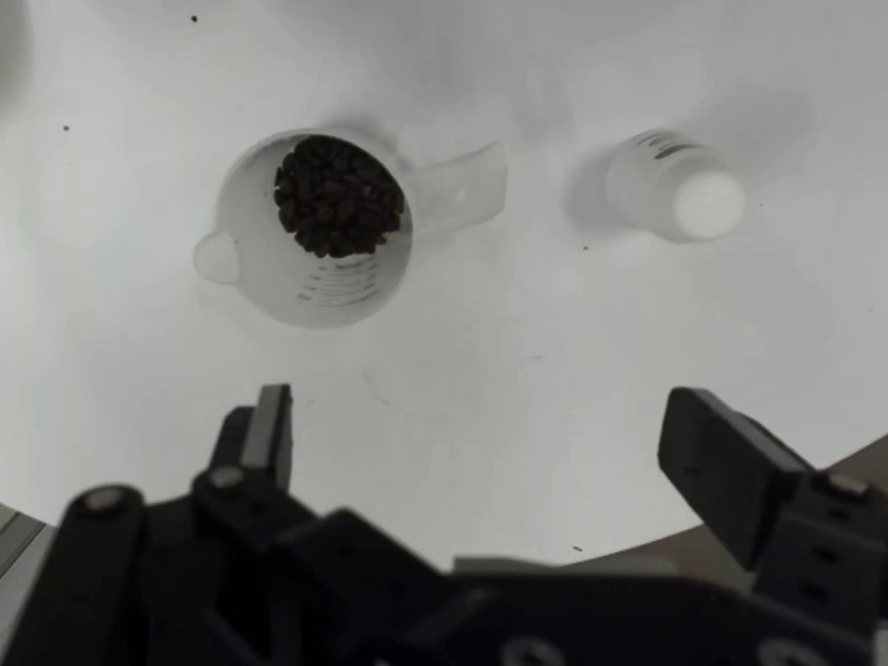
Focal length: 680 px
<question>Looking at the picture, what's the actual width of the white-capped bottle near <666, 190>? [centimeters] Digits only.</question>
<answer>4</answer>
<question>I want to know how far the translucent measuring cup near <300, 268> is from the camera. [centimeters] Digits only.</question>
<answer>34</answer>
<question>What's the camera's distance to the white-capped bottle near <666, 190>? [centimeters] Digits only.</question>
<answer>27</answer>
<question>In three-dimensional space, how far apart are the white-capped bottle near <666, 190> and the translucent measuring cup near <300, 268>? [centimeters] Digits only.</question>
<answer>17</answer>
